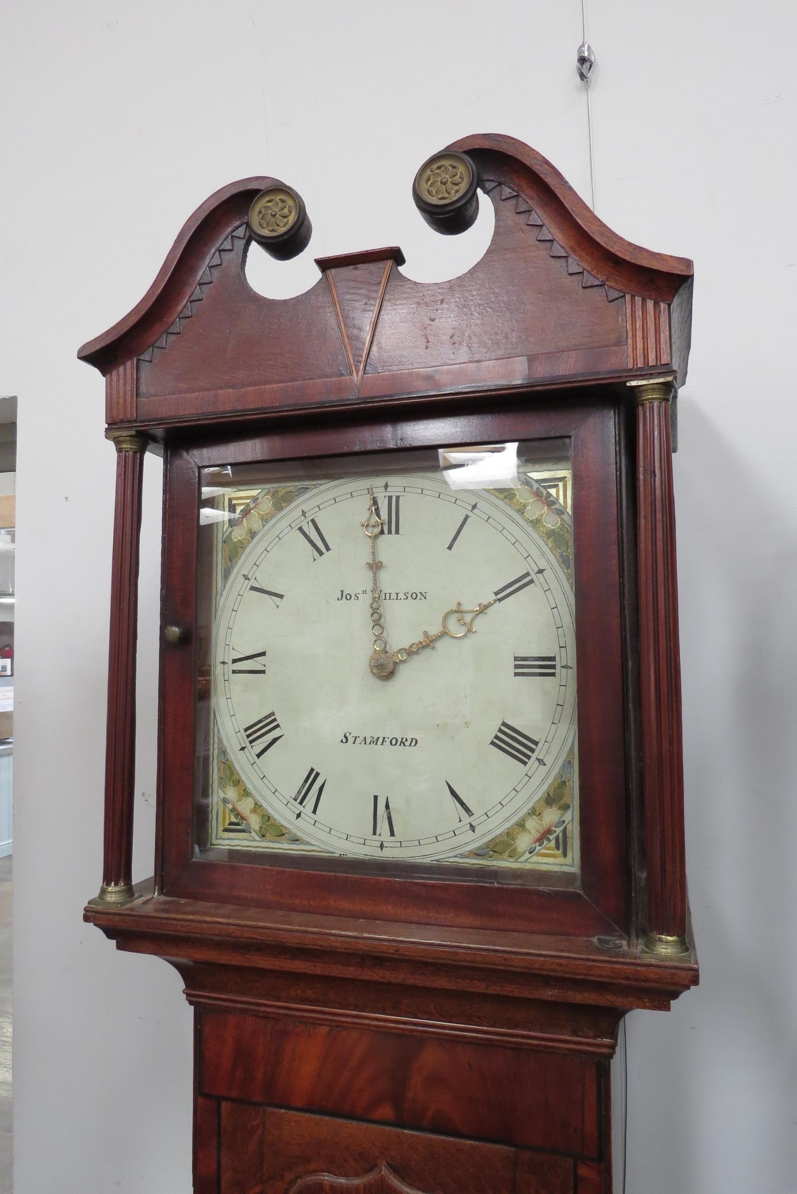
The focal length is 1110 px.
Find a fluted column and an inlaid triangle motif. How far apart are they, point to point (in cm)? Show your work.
Fluted column: pixel (659, 675), depth ≈ 86.9 cm
Inlaid triangle motif: pixel (358, 307), depth ≈ 94.5 cm
Gap across the image ≈ 38.9 cm
Depth gap = 94.5 - 86.9 = 7.6 cm
Straight-line distance = √(gap across the image² + depth gap²) = √(38.9² + 7.6²) = 39.6 cm
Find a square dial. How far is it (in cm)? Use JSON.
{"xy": [390, 658], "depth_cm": 94.4}
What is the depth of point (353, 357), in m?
0.937
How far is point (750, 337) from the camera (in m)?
1.266
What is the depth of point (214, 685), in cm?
99.5
